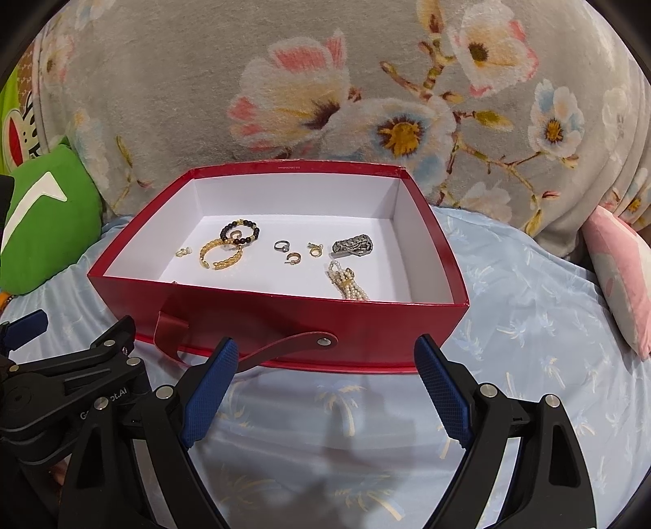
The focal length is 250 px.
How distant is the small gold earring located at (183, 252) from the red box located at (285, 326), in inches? Straight line: 9.4 inches.
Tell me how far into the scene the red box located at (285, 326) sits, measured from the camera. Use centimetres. Close to 16.9 centimetres.
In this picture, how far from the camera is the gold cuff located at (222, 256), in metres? Its depth is about 0.316 metres.
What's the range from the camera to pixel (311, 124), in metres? It's 0.326 metres away.
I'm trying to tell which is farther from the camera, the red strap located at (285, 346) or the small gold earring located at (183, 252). That's the small gold earring.
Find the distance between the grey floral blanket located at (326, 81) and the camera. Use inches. Close to 10.8 inches.
